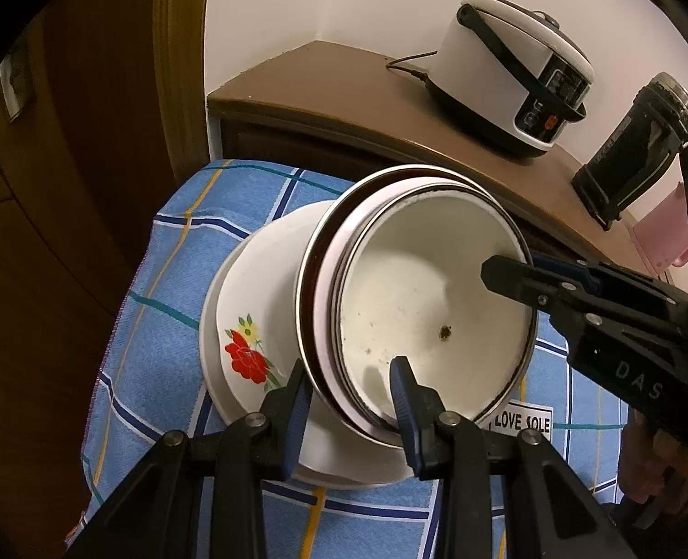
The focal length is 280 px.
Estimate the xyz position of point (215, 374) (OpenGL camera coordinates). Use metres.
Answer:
(-0.074, -0.053, -0.141)

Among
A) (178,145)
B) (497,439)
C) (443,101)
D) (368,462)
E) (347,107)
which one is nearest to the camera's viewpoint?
(497,439)

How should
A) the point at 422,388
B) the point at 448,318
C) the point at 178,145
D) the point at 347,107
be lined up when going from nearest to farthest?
the point at 422,388 < the point at 448,318 < the point at 178,145 < the point at 347,107

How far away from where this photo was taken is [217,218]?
0.204m

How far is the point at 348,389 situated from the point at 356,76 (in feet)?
1.367

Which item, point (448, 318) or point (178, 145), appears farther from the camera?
point (178, 145)

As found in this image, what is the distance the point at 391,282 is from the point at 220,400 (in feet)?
0.377

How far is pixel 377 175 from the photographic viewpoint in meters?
0.104

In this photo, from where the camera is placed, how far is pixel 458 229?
0.128 metres

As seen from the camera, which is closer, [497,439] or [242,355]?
[497,439]

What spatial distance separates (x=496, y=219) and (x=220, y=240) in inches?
7.21

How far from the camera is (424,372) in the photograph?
14.2cm

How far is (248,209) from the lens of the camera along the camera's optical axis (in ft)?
0.705

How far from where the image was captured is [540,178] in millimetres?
313

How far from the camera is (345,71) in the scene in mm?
338

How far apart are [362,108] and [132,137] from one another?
0.828ft

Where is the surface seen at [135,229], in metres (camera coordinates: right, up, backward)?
(-0.323, 0.081, -0.337)

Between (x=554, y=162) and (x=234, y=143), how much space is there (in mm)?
547

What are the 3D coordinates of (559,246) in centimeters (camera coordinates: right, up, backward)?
(29.9, 5.0, -30.0)

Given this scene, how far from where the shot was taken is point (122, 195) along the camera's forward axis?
0.276m

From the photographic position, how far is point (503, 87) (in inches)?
8.69

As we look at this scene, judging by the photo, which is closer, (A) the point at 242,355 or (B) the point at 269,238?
(A) the point at 242,355

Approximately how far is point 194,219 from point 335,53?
43.0cm
